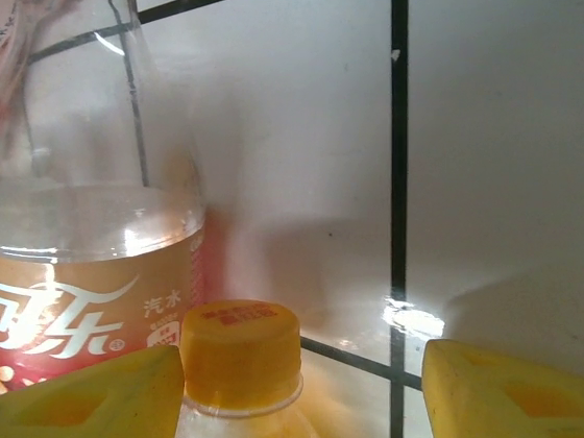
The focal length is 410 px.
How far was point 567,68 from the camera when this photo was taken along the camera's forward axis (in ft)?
0.228

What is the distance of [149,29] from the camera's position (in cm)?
13.3

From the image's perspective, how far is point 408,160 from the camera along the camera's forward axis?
0.091 m

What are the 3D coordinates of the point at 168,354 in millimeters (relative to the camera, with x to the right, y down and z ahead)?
(-26, 28, 86)

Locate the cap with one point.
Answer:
[240, 354]

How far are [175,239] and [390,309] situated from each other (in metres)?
0.058

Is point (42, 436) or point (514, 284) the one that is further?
point (514, 284)

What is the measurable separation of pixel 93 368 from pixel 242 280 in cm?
6.1

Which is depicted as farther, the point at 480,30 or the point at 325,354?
the point at 325,354

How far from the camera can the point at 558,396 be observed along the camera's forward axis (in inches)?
2.72

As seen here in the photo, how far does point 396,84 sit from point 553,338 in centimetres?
6.0

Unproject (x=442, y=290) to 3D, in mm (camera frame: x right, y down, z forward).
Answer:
(34, 16, 93)

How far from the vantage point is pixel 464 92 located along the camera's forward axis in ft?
0.263

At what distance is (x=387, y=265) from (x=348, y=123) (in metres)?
0.035

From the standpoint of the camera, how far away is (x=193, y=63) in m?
0.124

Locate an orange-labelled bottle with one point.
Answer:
[73, 249]

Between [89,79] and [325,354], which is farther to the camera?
[89,79]

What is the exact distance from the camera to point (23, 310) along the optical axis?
0.095m

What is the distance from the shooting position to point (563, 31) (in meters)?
0.068
